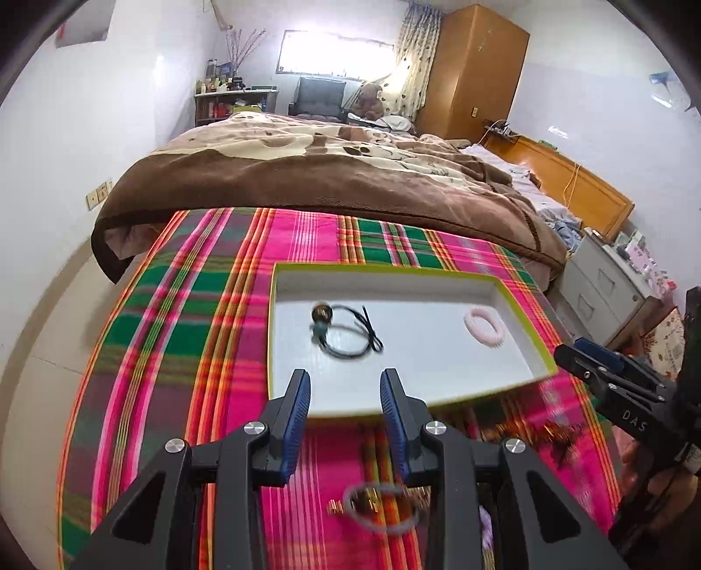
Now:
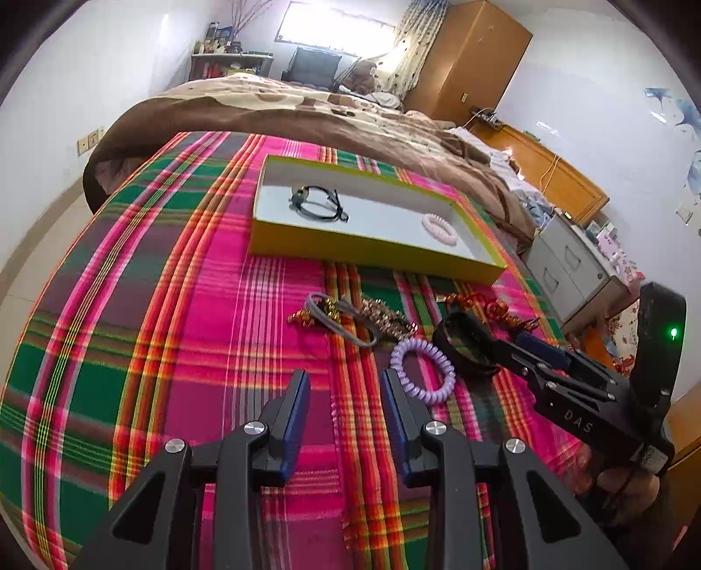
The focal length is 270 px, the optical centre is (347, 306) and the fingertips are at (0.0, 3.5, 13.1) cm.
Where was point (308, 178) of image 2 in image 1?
[329, 286]
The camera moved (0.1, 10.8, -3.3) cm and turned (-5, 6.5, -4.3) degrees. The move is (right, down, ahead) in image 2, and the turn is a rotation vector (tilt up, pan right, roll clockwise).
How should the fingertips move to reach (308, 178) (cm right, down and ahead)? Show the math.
Match in image 1: (329, 286)
Lens distortion: too large to triangulate
Estimated depth ≈ 30.1 cm
Right of the camera ≈ -4.7 cm
Down from the camera ≈ -15.6 cm
Offset = (right, down, depth) − fingertips = (-4.7, -15.6, 30.1) − (0.0, 3.5, 13.1) = (-4.7, -19.1, 17.0) cm
Between the fingers? no
